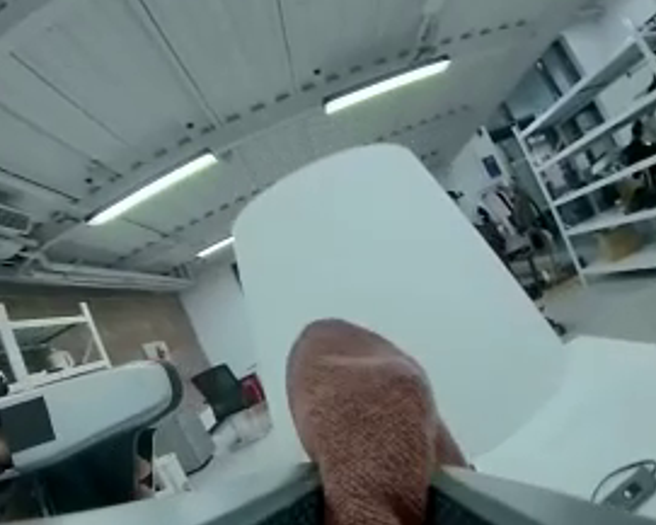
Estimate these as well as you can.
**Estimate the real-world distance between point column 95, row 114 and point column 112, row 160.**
65 cm

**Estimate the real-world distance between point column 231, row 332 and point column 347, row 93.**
343 cm

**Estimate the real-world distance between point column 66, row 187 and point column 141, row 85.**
130 cm

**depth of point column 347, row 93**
290 cm

